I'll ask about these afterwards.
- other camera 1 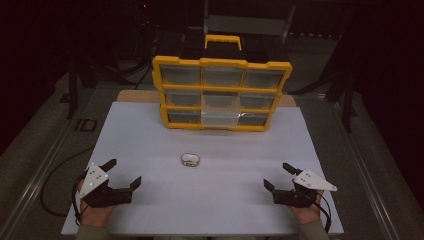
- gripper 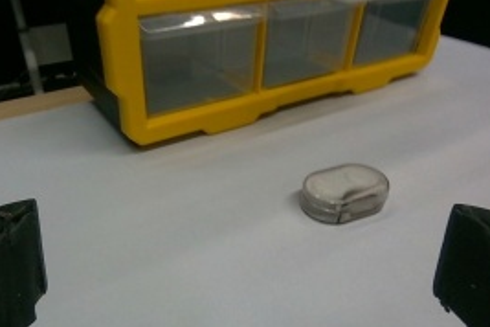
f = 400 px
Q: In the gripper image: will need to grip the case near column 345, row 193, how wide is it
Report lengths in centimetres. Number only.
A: 6.1
